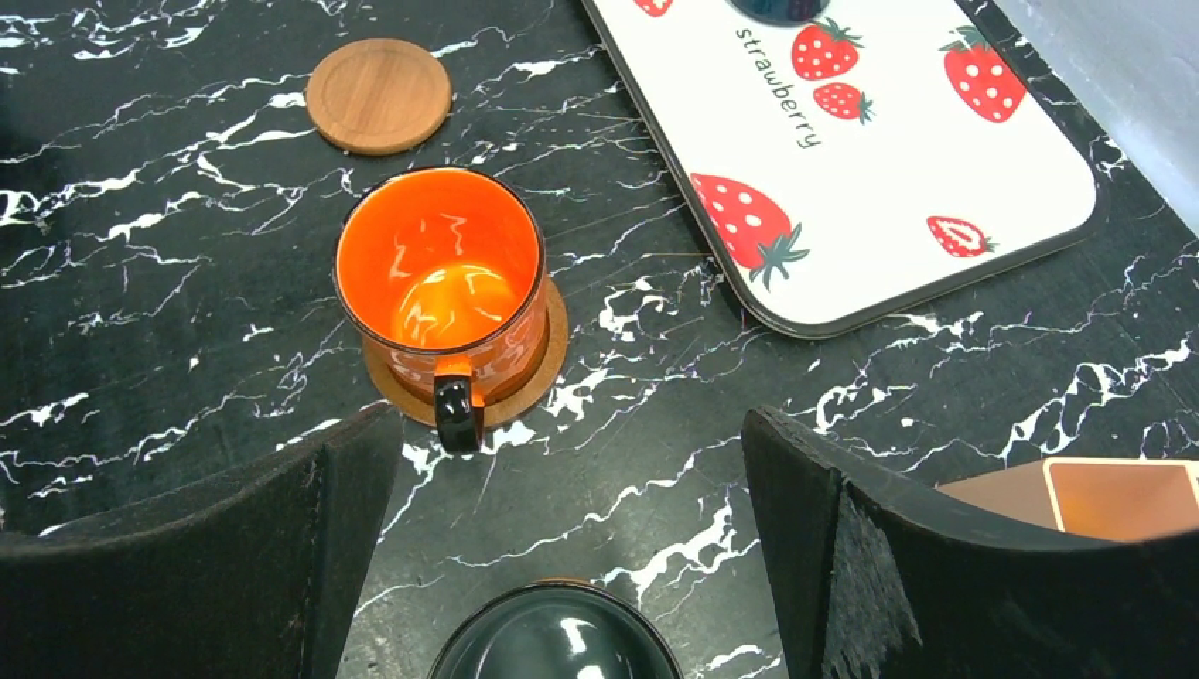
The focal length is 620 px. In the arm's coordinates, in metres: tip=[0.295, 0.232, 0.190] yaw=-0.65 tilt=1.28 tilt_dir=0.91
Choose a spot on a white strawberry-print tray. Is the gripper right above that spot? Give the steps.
White strawberry-print tray: at (884, 177)
Going straight down, the gripper lands at: (560, 518)
Offset right in the image ≈ 0.206 m
Offset up in the image ≈ 0.213 m
Image right, in the arm's axes = (cos(yaw), sin(yaw)) = (cos(-0.65), sin(-0.65)) = (0.796, -0.605)
Image up, in the arm's axes = (-sin(yaw), cos(yaw)) = (0.605, 0.796)
Move = offset right × image right + offset up × image up = 0.206 × (0.796, -0.605) + 0.213 × (0.605, 0.796) = (0.293, 0.045) m
Goal = tip + move = (0.295, 0.232) + (0.293, 0.045) = (0.588, 0.277) m
Distance to move = √(0.293² + 0.045²) = 0.296 m
Lined up (within 0.02 m)? 0.296 ≥ 0.02, so no
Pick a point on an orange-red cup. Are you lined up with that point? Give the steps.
Orange-red cup: at (439, 268)
Going straight down, the gripper lands at: (560, 518)
Offset right in the image ≈ -0.067 m
Offset up in the image ≈ 0.124 m
Image right, in the arm's axes = (cos(yaw), sin(yaw)) = (cos(-0.65), sin(-0.65)) = (0.796, -0.605)
Image up, in the arm's axes = (-sin(yaw), cos(yaw)) = (0.605, 0.796)
Move = offset right × image right + offset up × image up = -0.067 × (0.796, -0.605) + 0.124 × (0.605, 0.796) = (0.022, 0.139) m
Goal = tip + move = (0.295, 0.232) + (0.022, 0.139) = (0.317, 0.371) m
Distance to move = √(0.022² + 0.139²) = 0.141 m
Lined up (within 0.02 m)? 0.141 ≥ 0.02, so no
